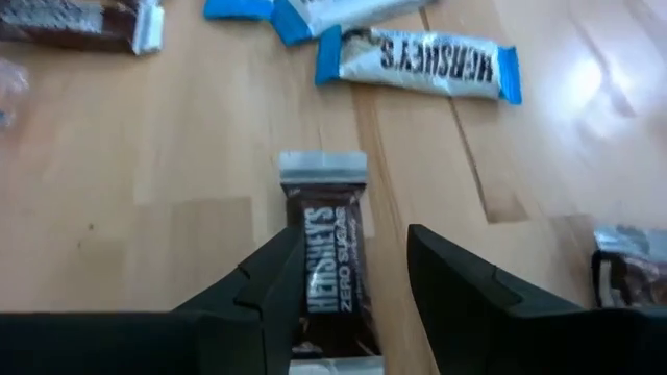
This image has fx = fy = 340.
The blue-and-white candy bar near (419, 61) sideways from the fingers: how far? [cm]
Approximately 2.6 centimetres to the right.
Along the approach axis only, how far from the fingertips to the blue-and-white candy bar near (419, 61)? [cm]
Approx. 5.6 centimetres.
Find: distance between gripper tips and the dark brown candy bar near (329, 273). [cm]
Around 1.5 centimetres to the dark brown candy bar near (329, 273).
Along the gripper frame's vertical axis, how far is the blue-and-white candy bar near (419, 61) from where the gripper points? [cm]
5.4 centimetres up in the tool frame.
